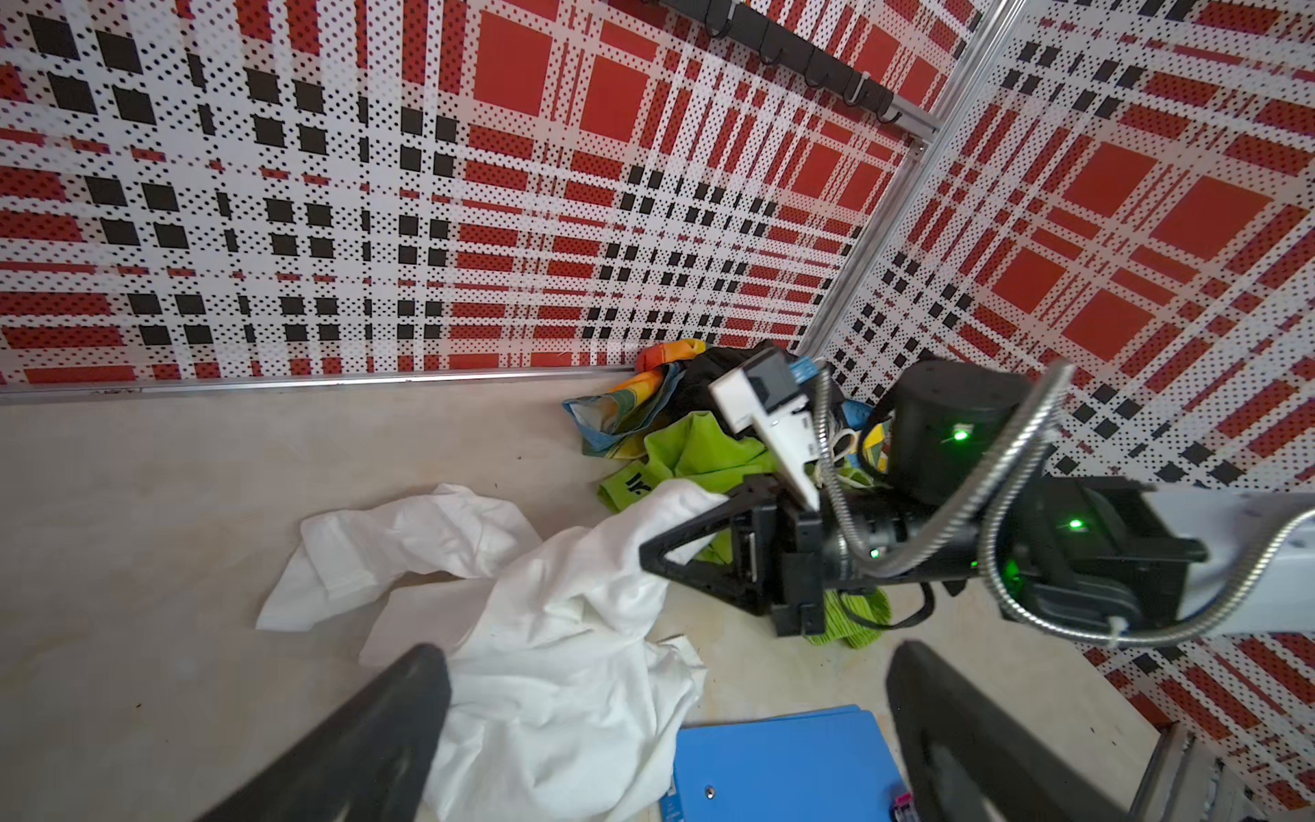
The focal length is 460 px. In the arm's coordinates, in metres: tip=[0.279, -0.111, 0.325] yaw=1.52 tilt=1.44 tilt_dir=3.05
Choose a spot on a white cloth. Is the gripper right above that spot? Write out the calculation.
White cloth: at (572, 700)
Where the gripper would land: below the picture
Offset right in the picture ~ 0.014 m
Offset up in the picture ~ 0.106 m
Picture right, in the arm's axes = (cos(yaw), sin(yaw)) = (cos(1.52), sin(1.52)) = (0.051, 0.999)
Picture up, in the arm's axes = (-sin(yaw), cos(yaw)) = (-0.999, 0.051)
Move = offset right * picture right + offset up * picture up = 0.014 * (0.051, 0.999) + 0.106 * (-0.999, 0.051) = (-0.105, 0.019) m
New position = tip + move = (0.279, -0.111) + (-0.105, 0.019) = (0.174, -0.092) m
Length of the move = sqrt((-0.105)**2 + 0.019**2) = 0.107 m
Lined up (within 0.02 m)? 0.107 >= 0.02, so no
